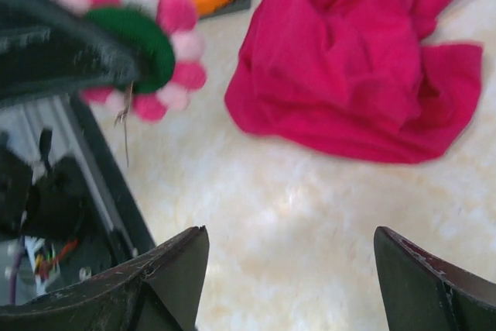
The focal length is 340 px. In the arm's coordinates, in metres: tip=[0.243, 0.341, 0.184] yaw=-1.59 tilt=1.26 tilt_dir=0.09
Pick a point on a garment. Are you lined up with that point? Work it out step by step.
Garment: pixel (341, 87)
Spot straight below the gripper: (352, 276)
Offset right in the image: about 0.012 m (measured in the arm's xy plane; from this camera angle, the point appears left of the landing spot)
Offset up in the image: about 0.143 m
Image right, in the arm's axes = (cos(yaw), sin(yaw)) = (cos(-1.59), sin(-1.59)) = (-0.019, -1.000)
Image up, in the arm's axes = (-sin(yaw), cos(yaw)) = (1.000, -0.019)
Move = offset right * image right + offset up * image up = 0.012 * (-0.019, -1.000) + 0.143 * (1.000, -0.019) = (0.143, -0.015) m
New position = tip + move = (0.243, 0.341) + (0.143, -0.015) = (0.386, 0.326) m
Distance to move = sqrt(0.143^2 + (-0.015)^2) = 0.144 m
Lined up (within 0.02 m)? 0.144 >= 0.02, so no
